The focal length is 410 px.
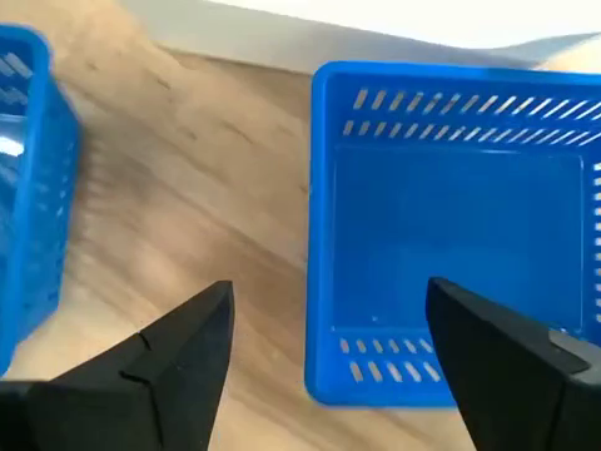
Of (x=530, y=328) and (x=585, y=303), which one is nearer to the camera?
(x=530, y=328)

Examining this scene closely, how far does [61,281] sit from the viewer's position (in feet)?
0.599

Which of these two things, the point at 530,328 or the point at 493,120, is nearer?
the point at 530,328

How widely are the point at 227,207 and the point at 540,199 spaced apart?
156 millimetres

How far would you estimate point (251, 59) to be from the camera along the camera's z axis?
19.3cm

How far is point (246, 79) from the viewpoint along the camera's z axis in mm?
195

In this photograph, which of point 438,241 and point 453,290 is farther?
point 438,241

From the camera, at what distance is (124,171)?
188mm

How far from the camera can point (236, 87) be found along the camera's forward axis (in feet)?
0.639

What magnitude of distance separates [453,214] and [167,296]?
14.3cm

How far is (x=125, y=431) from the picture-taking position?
0.051 meters

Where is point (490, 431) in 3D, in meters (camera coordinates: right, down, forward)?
(0.036, 0.040, 0.078)

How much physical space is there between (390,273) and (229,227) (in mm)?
80

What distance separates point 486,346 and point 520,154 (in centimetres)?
16.0

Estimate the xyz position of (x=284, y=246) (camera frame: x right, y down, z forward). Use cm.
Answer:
(-0.7, 1.0, 19.2)

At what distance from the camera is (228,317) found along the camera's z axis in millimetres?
94

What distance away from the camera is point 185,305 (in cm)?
8.6

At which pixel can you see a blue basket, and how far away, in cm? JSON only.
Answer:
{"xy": [488, 226], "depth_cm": 20.2}
